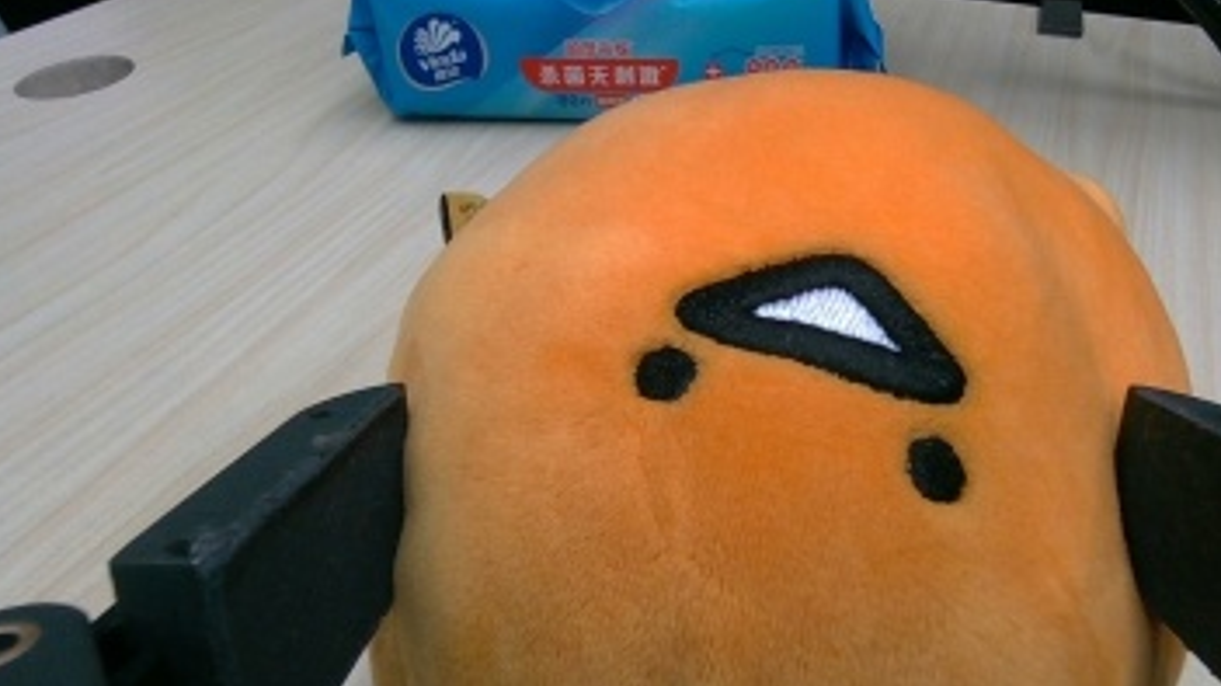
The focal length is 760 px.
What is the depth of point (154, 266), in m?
0.25
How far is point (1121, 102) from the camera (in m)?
0.32
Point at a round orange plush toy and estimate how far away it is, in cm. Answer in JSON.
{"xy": [787, 329], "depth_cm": 7.8}
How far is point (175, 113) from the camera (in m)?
0.33
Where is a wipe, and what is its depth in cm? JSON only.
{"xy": [499, 33], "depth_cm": 28.5}
